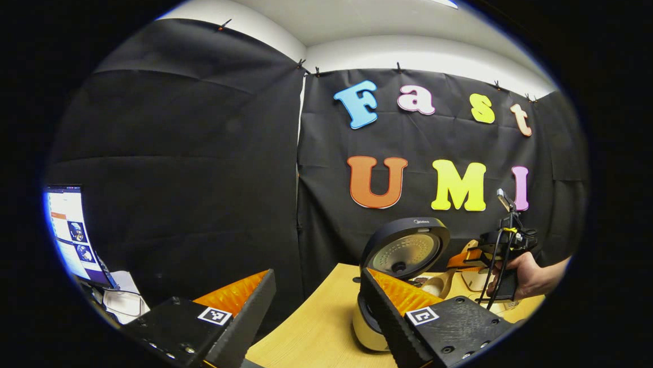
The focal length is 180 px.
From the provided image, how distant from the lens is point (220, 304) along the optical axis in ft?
0.230

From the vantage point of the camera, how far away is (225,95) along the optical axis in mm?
591

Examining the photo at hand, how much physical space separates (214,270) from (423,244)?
777 millimetres

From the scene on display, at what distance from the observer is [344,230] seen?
93.7cm

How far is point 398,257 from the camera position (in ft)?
1.295

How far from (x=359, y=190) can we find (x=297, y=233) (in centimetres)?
45.0

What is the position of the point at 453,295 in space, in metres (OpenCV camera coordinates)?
(0.519, 0.495, 0.454)

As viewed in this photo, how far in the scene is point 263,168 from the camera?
806 mm

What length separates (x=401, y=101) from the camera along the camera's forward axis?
899mm

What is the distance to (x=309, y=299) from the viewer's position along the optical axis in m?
0.533

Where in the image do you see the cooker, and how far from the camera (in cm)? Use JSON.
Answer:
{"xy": [405, 251], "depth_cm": 38.4}

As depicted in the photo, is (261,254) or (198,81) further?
(261,254)

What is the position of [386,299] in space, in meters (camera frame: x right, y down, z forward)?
(0.038, 0.080, 0.086)

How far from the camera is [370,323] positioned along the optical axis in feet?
0.841

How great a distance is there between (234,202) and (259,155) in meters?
0.268

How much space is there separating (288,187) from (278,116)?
0.431 metres

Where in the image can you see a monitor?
(70,231)

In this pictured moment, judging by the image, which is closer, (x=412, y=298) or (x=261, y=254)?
(x=412, y=298)

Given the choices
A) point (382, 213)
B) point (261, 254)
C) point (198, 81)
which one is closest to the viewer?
point (198, 81)
